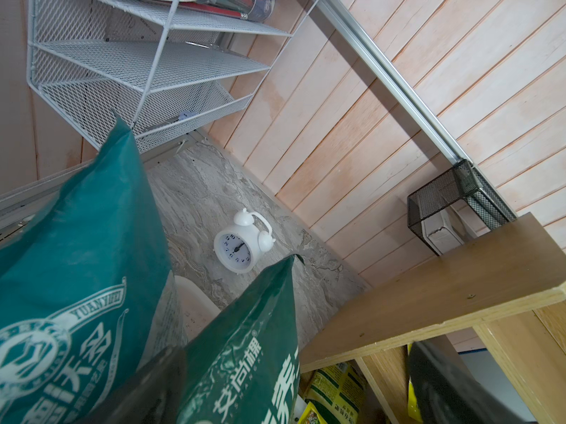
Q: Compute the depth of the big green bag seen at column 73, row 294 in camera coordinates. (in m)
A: Depth: 0.110 m.
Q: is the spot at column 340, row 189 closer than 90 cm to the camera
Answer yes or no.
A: Yes
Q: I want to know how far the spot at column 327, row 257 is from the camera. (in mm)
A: Approximately 638 mm.
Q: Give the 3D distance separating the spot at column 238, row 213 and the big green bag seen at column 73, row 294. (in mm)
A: That's roughly 314 mm.
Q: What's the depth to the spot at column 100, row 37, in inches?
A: The camera is 11.8 in from the spot at column 100, row 37.
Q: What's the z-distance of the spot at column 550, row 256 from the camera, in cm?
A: About 21.1 cm.
